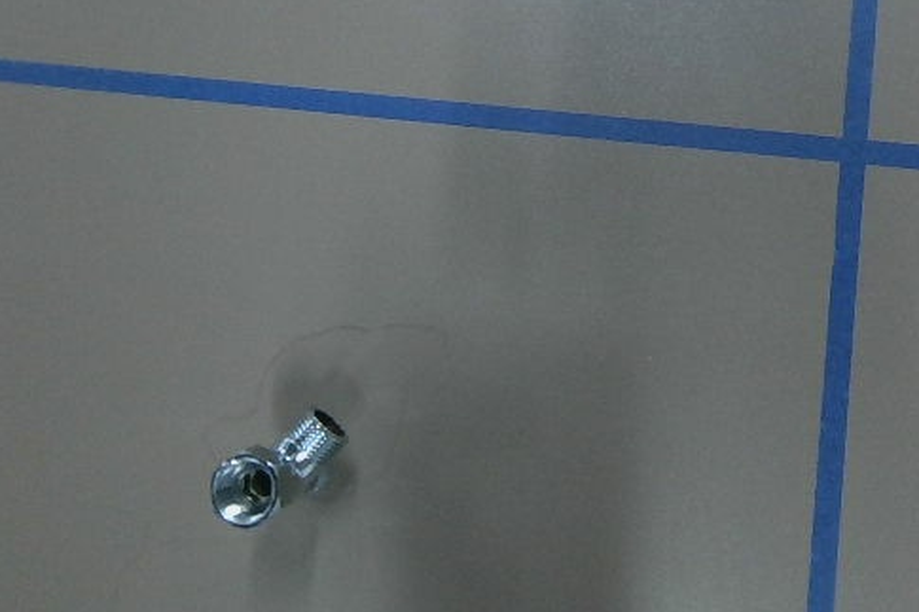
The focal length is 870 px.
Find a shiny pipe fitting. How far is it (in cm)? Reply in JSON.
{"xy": [260, 478], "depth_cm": 31.7}
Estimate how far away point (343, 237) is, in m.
0.36
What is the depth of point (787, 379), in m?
0.34
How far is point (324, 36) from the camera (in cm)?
37.7
